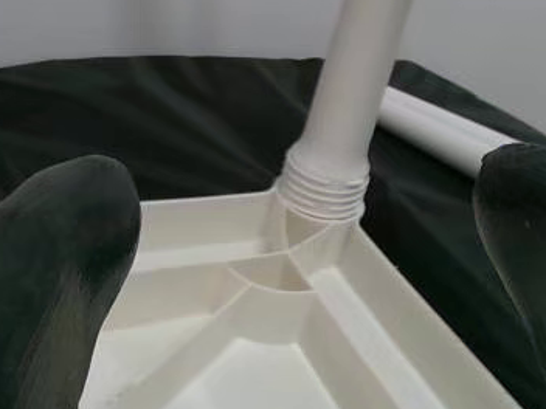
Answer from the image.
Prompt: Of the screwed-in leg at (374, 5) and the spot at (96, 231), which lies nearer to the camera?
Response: spot at (96, 231)

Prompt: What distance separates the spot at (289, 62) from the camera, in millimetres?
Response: 628

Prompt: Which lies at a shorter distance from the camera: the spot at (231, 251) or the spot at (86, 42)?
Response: spot at (231, 251)

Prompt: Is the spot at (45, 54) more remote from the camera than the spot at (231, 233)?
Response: Yep

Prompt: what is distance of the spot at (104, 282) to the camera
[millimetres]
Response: 81

